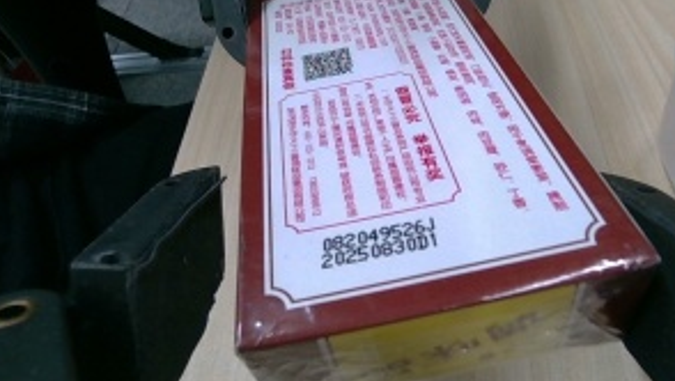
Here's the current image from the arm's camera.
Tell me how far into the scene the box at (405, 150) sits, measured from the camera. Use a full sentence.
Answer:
Measured from the camera, the box at (405, 150) is 74 mm away.
